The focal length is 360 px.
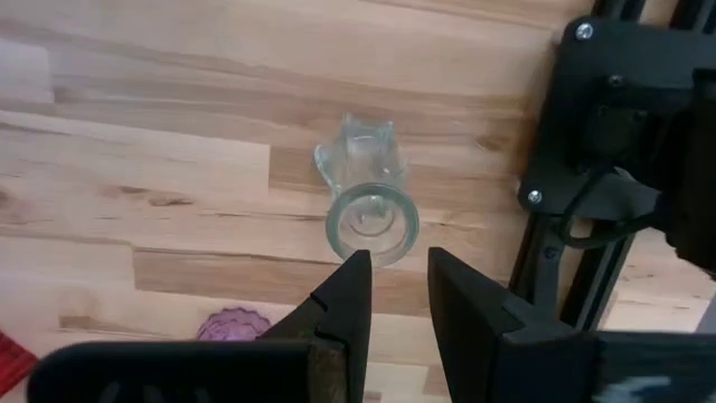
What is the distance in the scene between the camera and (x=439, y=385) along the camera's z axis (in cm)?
34.0

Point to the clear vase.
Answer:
(365, 202)

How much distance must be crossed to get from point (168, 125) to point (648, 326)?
16.90 inches

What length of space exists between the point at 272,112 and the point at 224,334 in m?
0.18

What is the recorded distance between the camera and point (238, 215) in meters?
0.28

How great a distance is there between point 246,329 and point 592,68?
0.997 feet

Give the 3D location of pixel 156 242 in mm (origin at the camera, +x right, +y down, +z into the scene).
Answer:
(-162, 31, 281)

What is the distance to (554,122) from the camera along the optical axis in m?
0.23

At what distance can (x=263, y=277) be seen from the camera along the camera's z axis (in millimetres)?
294

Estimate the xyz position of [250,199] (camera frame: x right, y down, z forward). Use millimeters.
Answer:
(-85, -2, 271)

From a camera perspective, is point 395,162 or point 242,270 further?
point 242,270

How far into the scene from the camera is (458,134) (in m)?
0.26

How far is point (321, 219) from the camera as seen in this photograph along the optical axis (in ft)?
0.91

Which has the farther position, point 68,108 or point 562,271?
point 562,271

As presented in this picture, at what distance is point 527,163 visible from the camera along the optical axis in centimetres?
24.3

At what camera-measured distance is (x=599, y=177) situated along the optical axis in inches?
8.51

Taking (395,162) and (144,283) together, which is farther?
(144,283)

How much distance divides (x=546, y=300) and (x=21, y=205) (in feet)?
1.29
